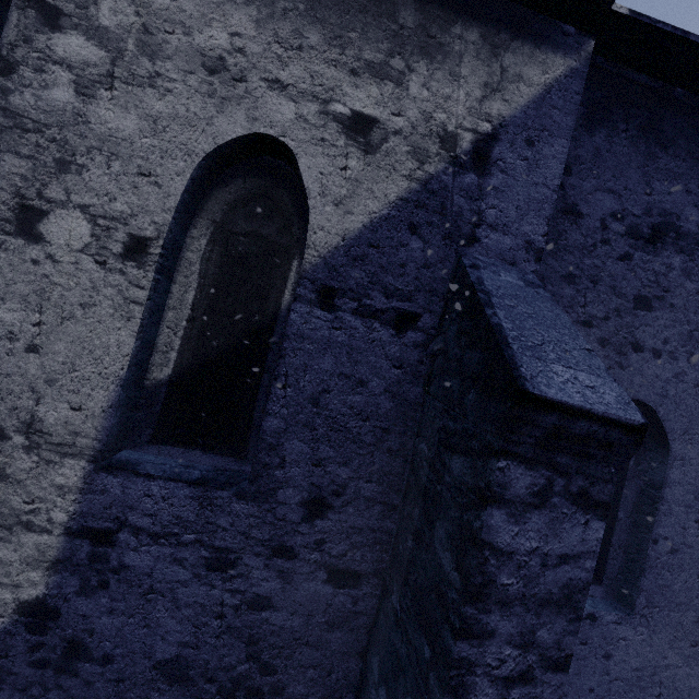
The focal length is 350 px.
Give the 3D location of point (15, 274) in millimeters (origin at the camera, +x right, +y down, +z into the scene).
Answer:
(-2362, -530, 2475)

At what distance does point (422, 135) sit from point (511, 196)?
2.94 feet

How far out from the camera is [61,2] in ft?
8.26

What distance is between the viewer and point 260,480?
2.67m

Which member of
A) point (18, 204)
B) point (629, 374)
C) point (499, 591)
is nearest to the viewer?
point (499, 591)

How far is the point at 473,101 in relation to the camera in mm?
2893

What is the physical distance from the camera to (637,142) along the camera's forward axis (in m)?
3.46

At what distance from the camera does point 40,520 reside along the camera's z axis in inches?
98.0

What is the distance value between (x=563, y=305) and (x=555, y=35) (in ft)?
7.57

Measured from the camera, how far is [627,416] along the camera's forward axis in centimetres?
165

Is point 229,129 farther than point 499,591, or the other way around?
point 229,129

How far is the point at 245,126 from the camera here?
2670mm

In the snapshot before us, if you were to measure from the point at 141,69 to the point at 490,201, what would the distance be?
2858 mm

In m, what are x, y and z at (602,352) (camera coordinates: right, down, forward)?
(2.48, 0.03, 3.43)

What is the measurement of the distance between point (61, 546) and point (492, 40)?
5.16 meters

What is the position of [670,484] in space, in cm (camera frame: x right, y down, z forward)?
(323, 136, 353)

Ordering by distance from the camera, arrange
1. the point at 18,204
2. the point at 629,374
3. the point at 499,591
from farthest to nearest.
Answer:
the point at 629,374, the point at 18,204, the point at 499,591

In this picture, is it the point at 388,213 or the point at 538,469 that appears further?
the point at 388,213

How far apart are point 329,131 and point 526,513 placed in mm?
2904

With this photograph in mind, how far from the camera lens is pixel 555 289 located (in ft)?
11.0

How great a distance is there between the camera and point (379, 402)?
9.15 ft

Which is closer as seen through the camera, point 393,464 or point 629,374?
point 393,464

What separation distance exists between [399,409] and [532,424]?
1.28 m
